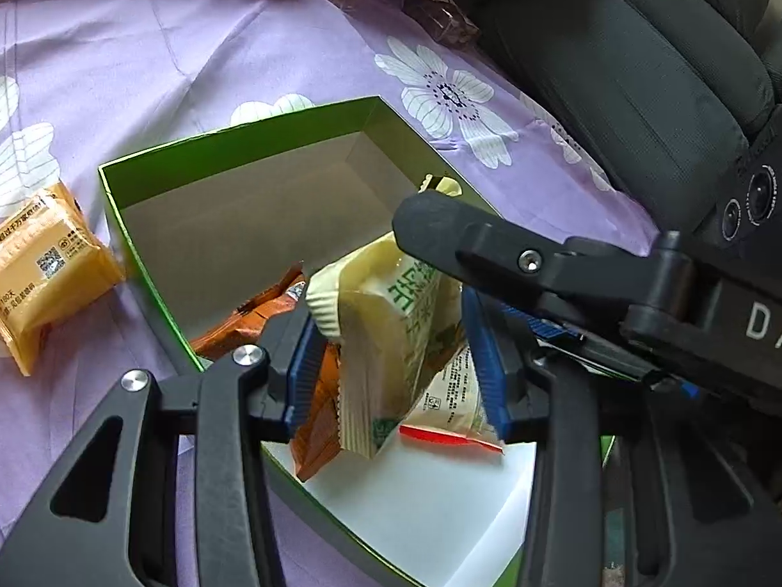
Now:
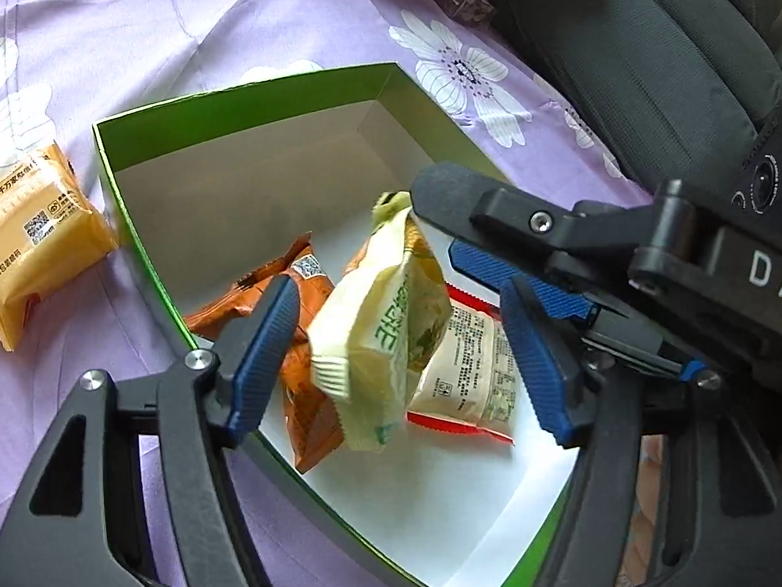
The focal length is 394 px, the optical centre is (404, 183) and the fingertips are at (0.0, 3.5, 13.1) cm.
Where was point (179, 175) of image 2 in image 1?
[179, 210]
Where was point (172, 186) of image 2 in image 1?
[173, 221]
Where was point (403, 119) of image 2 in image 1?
[388, 149]
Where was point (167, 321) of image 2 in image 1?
[174, 345]
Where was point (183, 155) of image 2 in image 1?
[182, 192]
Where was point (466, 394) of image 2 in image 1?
[455, 407]
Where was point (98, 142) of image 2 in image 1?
[104, 183]
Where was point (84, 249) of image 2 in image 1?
[93, 282]
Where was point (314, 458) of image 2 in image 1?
[313, 467]
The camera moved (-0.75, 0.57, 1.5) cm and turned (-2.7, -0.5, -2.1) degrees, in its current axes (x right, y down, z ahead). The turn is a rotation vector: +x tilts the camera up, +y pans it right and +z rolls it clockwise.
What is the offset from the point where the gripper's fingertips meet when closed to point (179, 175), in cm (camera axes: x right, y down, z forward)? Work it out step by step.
Match in image 1: (179, 210)
Lens distortion: too large to triangulate
Estimated depth ≈ 18.9 cm
Right of the camera ≈ -12.2 cm
Down from the camera ≈ -0.5 cm
From the fingertips = (right, down, depth) - fingertips = (-12.2, -0.5, 18.9) - (0.0, 3.5, 13.1) = (-12.2, -4.0, 5.8) cm
Between the fingers? no
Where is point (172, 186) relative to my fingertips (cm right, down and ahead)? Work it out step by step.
Match in image 1: (173, 221)
Lens distortion: too large to triangulate
Estimated depth ≈ 18.9 cm
Right of the camera ≈ -12.7 cm
Down from the camera ≈ 0.2 cm
From the fingertips = (right, down, depth) - fingertips = (-12.7, 0.2, 18.9) - (0.0, 3.5, 13.1) = (-12.7, -3.3, 5.8) cm
Between the fingers? no
